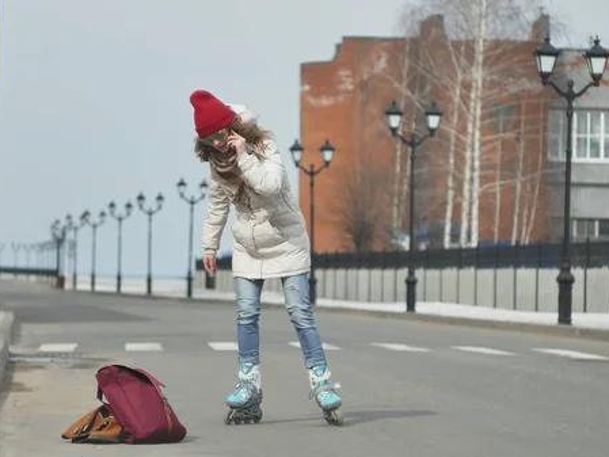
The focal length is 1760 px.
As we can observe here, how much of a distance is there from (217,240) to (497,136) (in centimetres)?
4863

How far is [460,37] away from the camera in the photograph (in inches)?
2389

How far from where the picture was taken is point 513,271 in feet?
140

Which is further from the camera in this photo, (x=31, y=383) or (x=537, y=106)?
(x=537, y=106)

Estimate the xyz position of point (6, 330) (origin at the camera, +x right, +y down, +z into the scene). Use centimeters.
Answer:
(-388, 132, 2284)

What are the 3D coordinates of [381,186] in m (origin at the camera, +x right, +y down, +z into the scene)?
(3.36, -1.83, 76.64)

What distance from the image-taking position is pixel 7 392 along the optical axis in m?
14.1

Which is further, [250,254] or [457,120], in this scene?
[457,120]

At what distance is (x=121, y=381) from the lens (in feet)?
33.0

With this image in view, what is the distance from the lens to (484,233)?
71.3m

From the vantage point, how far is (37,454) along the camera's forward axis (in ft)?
31.1

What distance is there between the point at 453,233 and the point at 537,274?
105 ft

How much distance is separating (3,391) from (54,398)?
957mm

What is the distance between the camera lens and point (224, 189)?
415 inches

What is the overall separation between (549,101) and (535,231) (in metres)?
5.32

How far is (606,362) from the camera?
18.7 meters

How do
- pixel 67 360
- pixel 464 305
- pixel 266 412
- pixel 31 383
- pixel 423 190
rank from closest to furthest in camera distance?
pixel 266 412, pixel 31 383, pixel 67 360, pixel 464 305, pixel 423 190

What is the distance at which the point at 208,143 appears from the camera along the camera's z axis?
10.1 meters

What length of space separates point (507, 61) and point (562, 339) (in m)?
34.5

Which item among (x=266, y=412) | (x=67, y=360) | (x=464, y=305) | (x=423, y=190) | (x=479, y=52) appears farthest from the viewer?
(x=423, y=190)

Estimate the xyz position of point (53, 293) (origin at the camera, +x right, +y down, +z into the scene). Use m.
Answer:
(-10.94, 2.84, 76.68)

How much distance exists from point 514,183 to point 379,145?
1229cm
